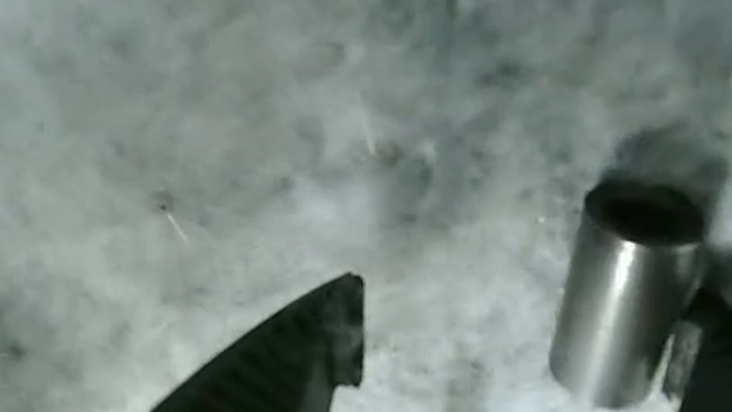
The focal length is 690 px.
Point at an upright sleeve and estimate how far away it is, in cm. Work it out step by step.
Pixel: (621, 297)
Edges: (602, 406), (657, 186)
Size in pixels = √((657 − 602)² + (406 − 186)²) = 227 px
Actual size ≈ 3.7 cm
Distance from the camera = focal length × actual size / size in pixels = 690 × 3.7 / 227 = 11.2 cm
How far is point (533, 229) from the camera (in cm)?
11.7
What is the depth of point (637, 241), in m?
0.10
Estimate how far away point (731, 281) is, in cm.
11.6
